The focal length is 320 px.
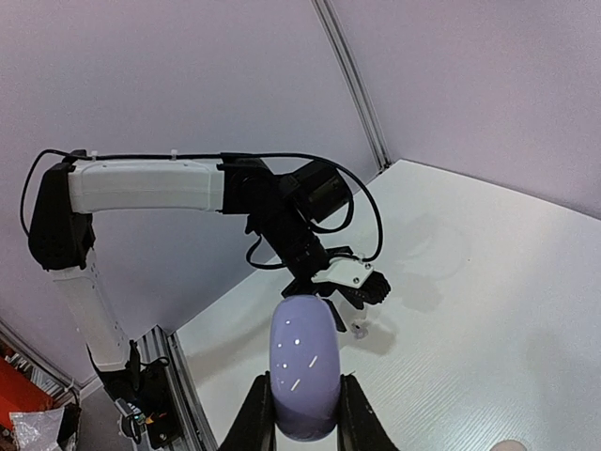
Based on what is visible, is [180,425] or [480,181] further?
[480,181]

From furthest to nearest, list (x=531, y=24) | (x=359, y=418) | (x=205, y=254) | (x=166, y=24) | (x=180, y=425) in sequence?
(x=205, y=254) > (x=166, y=24) > (x=180, y=425) > (x=531, y=24) > (x=359, y=418)

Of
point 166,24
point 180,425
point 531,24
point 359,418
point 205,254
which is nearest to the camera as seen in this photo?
point 359,418

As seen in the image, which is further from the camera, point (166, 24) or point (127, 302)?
point (127, 302)

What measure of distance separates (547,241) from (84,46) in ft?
2.881

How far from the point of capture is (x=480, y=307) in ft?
1.323

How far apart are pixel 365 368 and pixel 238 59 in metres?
0.611

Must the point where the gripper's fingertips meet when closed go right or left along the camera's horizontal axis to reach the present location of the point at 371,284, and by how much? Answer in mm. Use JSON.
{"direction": "right", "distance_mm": 78}

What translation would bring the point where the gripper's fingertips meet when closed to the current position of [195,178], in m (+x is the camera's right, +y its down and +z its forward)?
(-0.118, -0.104, 0.244)

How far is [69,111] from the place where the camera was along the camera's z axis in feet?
1.506

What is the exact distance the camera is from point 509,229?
47.9cm

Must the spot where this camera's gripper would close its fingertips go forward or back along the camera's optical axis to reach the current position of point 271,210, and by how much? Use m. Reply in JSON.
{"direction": "forward", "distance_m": 0.281}

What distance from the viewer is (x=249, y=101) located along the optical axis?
2.087 ft

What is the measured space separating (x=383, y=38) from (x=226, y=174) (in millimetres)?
481

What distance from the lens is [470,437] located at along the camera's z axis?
27.7 centimetres

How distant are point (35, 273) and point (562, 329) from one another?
917mm

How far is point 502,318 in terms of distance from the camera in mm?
372

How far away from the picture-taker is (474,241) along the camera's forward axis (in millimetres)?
499

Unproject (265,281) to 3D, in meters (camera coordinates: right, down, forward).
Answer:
(-0.077, 0.118, 0.662)

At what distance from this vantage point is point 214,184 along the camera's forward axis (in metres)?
0.344

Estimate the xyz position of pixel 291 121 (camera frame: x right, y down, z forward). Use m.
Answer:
(-0.024, -0.233, 0.700)

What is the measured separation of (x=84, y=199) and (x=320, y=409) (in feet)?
1.124

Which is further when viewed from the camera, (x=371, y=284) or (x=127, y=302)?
(x=127, y=302)

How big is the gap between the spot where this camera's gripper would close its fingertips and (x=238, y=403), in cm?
43.3

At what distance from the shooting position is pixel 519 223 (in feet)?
1.567

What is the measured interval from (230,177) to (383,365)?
1.045 feet

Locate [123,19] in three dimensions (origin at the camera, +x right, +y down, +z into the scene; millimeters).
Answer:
(-333, -383, 448)
